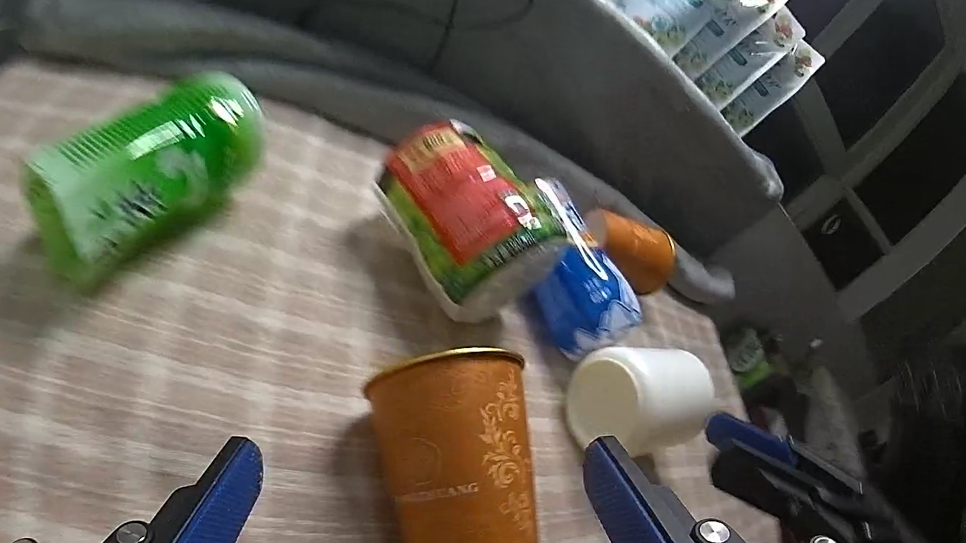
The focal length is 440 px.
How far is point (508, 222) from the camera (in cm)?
21.5
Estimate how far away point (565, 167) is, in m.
0.385
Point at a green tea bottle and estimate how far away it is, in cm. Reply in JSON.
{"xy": [138, 177], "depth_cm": 14.5}
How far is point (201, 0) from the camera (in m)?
0.246
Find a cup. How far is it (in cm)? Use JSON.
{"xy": [450, 420], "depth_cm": 15.5}
